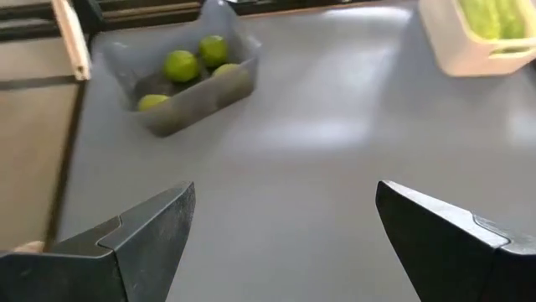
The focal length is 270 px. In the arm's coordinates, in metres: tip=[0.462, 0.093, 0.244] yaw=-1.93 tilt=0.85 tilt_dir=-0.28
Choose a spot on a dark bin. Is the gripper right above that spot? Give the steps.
Dark bin: at (197, 106)
Going straight down, the gripper lands at: (292, 264)
Offset right in the image ≈ -0.126 m
Offset up in the image ≈ 0.203 m
Image right, in the arm's axes = (cos(yaw), sin(yaw)) = (cos(-1.93), sin(-1.93)) = (-0.352, -0.936)
Image up, in the arm's axes = (-sin(yaw), cos(yaw)) = (0.936, -0.352)
Move = offset right × image right + offset up × image up = -0.126 × (-0.352, -0.936) + 0.203 × (0.936, -0.352) = (0.234, 0.046) m
New position = tip + move = (0.462, 0.093) + (0.234, 0.046) = (0.696, 0.139) m
Distance to move = √(0.234² + 0.046²) = 0.238 m
Lined up (within 0.02 m)? 0.238 ≥ 0.02, so no
